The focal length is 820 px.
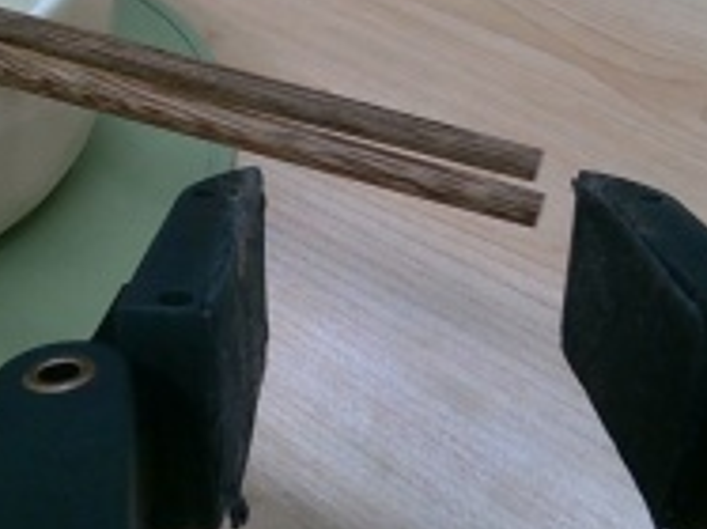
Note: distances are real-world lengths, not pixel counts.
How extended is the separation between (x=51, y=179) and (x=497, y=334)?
0.324ft

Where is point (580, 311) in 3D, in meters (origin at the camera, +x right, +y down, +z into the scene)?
(0.028, 0.006, 0.102)

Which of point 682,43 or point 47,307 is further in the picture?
point 682,43

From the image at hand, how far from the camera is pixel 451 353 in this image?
175 millimetres

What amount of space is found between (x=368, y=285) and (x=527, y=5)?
0.11 meters

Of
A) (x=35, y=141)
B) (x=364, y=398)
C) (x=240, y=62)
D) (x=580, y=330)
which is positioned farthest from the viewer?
(x=240, y=62)

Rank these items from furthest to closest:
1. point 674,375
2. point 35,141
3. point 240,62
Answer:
1. point 240,62
2. point 35,141
3. point 674,375

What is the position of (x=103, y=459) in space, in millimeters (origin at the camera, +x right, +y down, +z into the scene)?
(-18, 14, 61)

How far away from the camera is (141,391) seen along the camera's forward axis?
0.07 m

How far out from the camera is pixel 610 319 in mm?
92

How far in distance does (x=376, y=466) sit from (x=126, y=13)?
0.15m

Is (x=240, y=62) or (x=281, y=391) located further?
(x=240, y=62)

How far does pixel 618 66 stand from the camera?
0.23m

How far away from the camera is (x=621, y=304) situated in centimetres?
8.9

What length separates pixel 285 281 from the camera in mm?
184

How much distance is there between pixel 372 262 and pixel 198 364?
0.382 ft

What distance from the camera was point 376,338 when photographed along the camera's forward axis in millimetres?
177

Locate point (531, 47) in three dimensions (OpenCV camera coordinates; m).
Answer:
(0.050, -0.062, 0.229)

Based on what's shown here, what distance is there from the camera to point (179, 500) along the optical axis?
78mm

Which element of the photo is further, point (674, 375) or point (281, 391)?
point (281, 391)

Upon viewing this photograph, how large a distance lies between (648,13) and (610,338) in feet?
0.58

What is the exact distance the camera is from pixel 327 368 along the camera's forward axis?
173 millimetres

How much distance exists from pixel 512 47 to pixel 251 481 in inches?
5.49
